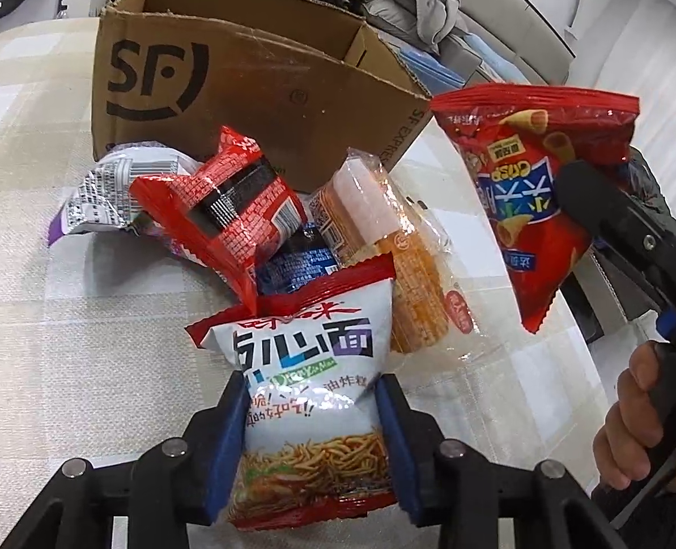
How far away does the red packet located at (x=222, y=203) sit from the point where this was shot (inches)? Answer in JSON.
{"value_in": 5.8}
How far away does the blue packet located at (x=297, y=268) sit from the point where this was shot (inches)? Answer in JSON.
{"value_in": 7.7}
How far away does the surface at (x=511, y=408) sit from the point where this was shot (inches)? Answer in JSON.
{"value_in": 10.6}
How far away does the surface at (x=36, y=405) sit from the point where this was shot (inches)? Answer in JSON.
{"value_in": 4.4}
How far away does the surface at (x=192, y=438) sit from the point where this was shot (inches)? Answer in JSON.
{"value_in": 3.0}
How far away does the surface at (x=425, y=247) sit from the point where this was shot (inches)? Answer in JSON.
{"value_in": 7.9}
